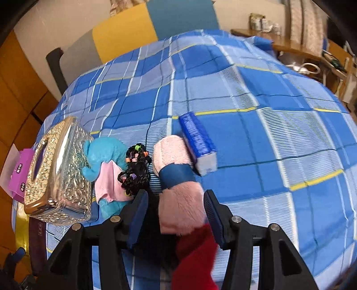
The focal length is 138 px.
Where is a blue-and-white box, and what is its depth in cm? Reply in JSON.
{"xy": [197, 138], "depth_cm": 15.6}
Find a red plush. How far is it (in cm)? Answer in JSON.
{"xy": [197, 251], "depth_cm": 10.6}
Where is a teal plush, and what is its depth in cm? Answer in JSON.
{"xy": [104, 152], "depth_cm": 17.6}
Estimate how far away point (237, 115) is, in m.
0.222
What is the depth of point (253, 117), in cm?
21.0
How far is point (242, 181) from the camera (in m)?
0.165
